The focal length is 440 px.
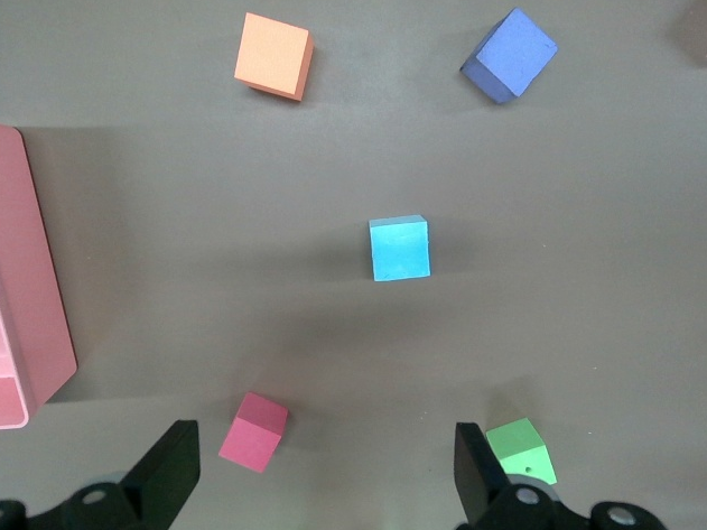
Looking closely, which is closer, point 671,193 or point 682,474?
point 671,193

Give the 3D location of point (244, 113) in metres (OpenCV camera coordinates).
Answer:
(-0.121, -0.169, 0.485)

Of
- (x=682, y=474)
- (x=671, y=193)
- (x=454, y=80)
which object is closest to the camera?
(x=454, y=80)

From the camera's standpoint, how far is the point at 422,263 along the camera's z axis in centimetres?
46.4

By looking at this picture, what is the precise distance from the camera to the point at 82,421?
0.57 meters

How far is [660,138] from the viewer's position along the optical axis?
19.60 inches

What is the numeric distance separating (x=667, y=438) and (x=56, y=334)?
2.660ft

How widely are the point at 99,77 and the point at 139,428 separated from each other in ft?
1.43

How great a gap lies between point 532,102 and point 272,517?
643mm

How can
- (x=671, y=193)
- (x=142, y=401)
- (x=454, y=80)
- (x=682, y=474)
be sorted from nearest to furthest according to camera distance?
1. (x=454, y=80)
2. (x=671, y=193)
3. (x=142, y=401)
4. (x=682, y=474)

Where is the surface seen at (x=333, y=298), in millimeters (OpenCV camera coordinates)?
(-25, 42, 538)

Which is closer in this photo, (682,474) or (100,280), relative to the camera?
(100,280)

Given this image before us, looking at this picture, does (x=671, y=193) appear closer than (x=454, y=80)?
No

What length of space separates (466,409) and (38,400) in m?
0.51

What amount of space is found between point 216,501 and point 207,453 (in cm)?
8.0

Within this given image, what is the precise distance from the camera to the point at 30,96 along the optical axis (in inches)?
18.79

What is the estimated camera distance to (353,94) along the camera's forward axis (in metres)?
0.48

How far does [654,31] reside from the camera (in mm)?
471

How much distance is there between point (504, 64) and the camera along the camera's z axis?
1.375 feet

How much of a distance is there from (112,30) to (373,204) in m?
0.34

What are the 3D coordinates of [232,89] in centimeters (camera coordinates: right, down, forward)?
(-13.3, -19.4, 47.8)

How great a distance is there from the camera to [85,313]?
538 millimetres

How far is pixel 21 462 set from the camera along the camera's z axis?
1.926ft
